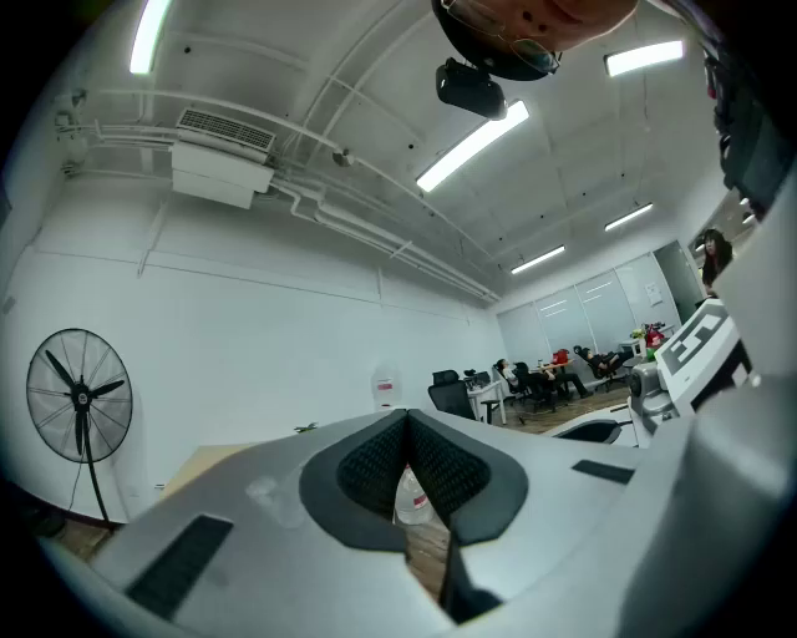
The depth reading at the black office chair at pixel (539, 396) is 2.706 m.
